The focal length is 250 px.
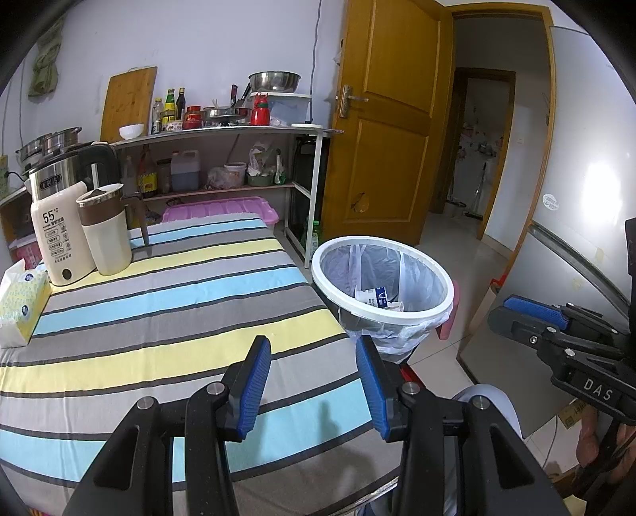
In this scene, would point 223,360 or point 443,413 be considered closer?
point 443,413

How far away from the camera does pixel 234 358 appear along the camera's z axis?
0.22 metres

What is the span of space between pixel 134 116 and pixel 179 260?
1177 mm

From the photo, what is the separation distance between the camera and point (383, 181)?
132.7 centimetres

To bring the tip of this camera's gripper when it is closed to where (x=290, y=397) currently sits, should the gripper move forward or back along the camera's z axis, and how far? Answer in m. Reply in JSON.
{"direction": "forward", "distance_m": 0.066}

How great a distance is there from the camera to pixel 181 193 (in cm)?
106.8

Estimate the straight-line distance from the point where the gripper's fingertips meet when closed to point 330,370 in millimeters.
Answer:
113

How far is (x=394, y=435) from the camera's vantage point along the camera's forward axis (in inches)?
2.46

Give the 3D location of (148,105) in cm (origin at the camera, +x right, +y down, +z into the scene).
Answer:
(-87.5, -90.5, 81.4)

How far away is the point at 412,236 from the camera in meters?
1.66

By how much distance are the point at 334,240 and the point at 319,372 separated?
283mm

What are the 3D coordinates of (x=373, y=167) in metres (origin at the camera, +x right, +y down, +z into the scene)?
(0.327, -0.619, 1.253)

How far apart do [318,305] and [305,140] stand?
1286mm

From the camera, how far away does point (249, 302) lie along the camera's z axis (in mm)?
298

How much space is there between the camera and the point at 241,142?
1.21 m

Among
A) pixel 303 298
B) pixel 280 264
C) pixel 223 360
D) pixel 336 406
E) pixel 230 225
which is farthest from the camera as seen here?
pixel 230 225

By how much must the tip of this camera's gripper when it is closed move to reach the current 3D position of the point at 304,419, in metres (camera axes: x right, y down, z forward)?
(-0.008, 0.085, 0.050)

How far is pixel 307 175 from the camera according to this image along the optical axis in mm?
1222

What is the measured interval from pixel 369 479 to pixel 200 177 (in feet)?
4.50

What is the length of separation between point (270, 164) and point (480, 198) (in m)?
3.35

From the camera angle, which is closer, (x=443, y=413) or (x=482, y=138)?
(x=443, y=413)

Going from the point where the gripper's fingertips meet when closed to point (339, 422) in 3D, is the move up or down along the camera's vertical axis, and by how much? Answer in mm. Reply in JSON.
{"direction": "down", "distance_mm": 88}

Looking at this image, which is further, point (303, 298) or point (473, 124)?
point (473, 124)

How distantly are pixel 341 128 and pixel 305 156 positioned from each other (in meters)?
0.27

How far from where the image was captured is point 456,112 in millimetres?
2040

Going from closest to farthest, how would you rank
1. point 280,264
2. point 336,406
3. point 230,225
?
point 336,406, point 280,264, point 230,225

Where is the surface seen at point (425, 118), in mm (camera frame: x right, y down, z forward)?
(678, -975, 1154)
